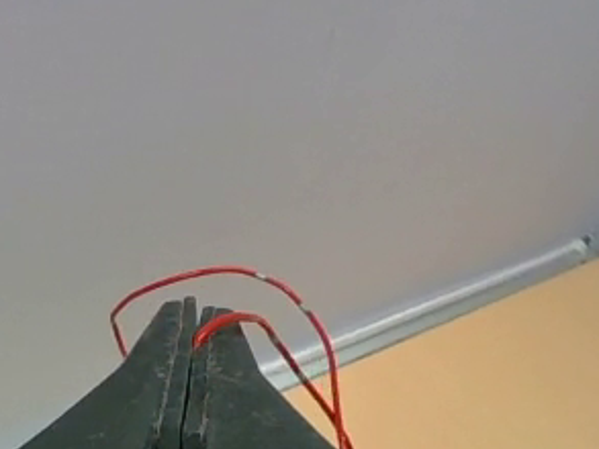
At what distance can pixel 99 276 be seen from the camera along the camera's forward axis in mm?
539

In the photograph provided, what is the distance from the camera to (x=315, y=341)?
0.78m

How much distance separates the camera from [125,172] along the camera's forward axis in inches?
19.54

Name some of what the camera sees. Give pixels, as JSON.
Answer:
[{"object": "thin red cable", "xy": [281, 286]}]

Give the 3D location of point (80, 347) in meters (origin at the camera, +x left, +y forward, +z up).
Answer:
(0.161, 0.574, -0.091)

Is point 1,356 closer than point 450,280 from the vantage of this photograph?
Yes

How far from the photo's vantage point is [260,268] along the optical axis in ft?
2.14

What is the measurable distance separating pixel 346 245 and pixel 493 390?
8.34 inches

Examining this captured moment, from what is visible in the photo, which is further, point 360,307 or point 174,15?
point 360,307

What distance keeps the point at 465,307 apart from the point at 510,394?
127 mm

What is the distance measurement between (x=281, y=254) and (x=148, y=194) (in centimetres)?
16.6

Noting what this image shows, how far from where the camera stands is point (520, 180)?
836 millimetres

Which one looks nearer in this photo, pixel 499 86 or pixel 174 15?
pixel 174 15

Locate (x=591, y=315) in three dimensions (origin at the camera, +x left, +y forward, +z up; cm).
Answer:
(-31.9, 90.6, -10.0)

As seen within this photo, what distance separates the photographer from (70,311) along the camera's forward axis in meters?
0.54

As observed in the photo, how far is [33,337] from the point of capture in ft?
1.76

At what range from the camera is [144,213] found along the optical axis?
52.9 centimetres

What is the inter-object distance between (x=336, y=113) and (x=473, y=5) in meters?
0.13
